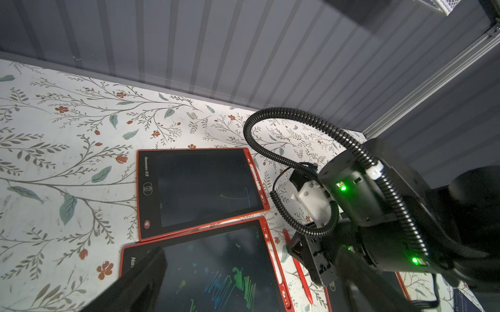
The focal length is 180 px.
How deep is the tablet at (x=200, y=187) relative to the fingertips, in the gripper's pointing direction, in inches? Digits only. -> 7.5
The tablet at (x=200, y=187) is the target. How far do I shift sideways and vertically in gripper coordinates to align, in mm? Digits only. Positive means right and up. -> -87, -101
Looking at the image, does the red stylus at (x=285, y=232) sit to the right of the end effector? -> yes
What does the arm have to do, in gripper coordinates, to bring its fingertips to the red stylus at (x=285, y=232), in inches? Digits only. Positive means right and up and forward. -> 2.7, -7.4, 6.9
